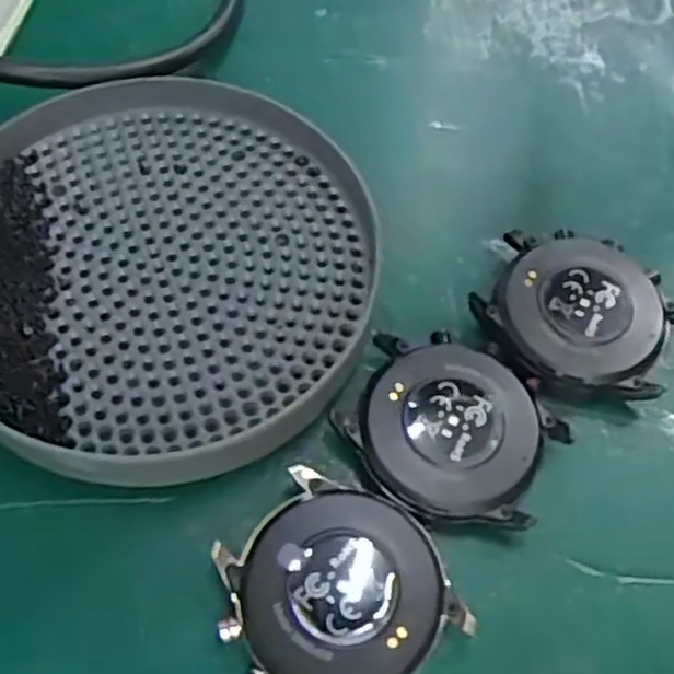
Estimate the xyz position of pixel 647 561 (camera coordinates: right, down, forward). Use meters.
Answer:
(0.072, 0.052, 0.187)

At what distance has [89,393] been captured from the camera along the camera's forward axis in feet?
0.629

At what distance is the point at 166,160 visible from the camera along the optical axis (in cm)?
22.8

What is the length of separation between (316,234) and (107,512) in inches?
3.53

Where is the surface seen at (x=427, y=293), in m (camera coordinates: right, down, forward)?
(0.025, -0.012, 0.220)

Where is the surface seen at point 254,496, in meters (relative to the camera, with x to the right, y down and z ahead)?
(-0.020, 0.038, 0.189)

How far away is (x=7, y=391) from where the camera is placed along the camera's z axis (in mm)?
187

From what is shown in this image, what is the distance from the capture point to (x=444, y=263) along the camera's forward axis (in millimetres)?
225

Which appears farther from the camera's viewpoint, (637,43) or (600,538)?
(637,43)

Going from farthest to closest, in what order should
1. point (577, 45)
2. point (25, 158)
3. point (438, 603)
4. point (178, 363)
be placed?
point (577, 45)
point (25, 158)
point (178, 363)
point (438, 603)

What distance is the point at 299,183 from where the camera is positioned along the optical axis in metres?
0.226

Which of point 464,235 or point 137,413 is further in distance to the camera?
point 464,235

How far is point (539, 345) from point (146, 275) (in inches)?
4.06

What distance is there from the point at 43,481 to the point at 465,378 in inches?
4.07

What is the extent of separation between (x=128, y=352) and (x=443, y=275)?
88mm

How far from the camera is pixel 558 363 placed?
7.89 inches

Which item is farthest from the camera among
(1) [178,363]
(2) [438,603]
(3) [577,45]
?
(3) [577,45]

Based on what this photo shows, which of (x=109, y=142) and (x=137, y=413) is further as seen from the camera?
(x=109, y=142)

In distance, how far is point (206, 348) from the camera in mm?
200

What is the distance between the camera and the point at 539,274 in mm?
211

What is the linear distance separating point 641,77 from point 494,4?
5.7 cm

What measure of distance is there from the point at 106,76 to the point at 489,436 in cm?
14.5

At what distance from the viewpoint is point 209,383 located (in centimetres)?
19.5
